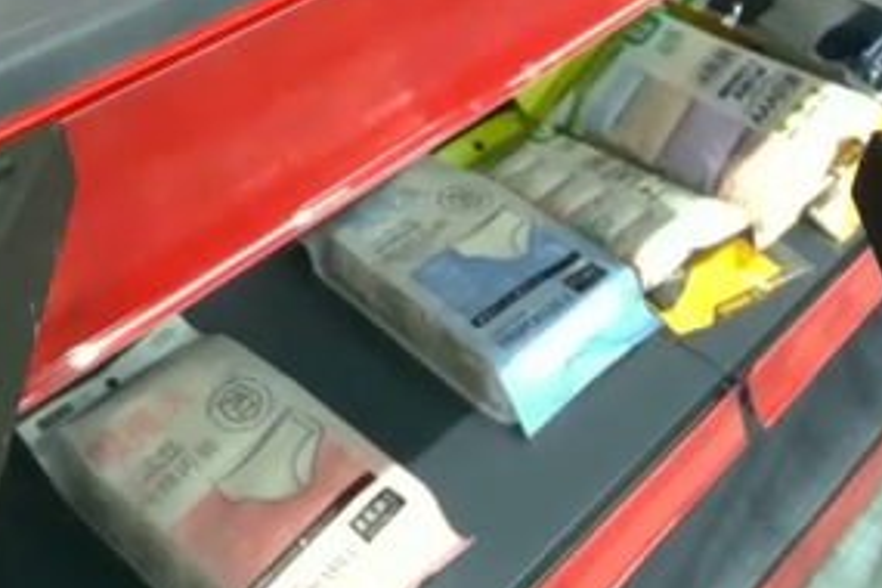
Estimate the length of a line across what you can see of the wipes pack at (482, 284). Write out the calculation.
Physical size ≈ 12.4 cm
Edge pixels: (421, 357), (540, 215)
Size in the image = sqrt((540 - 421)^2 + (357 - 215)^2) = 185 px
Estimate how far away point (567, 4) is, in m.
0.224
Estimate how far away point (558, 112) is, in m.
0.768
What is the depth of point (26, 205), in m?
0.117
